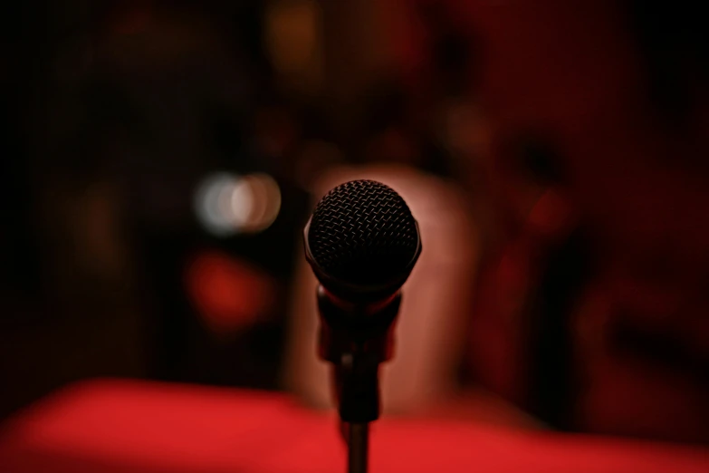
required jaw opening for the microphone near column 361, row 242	5.2 centimeters.
